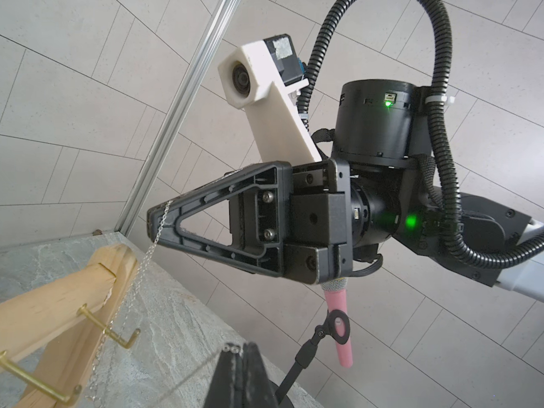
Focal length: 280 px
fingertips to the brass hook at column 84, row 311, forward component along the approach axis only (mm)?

35 mm.

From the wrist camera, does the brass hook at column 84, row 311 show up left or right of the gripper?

Left.

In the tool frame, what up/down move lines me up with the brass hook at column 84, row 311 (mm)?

Down: 21 mm.

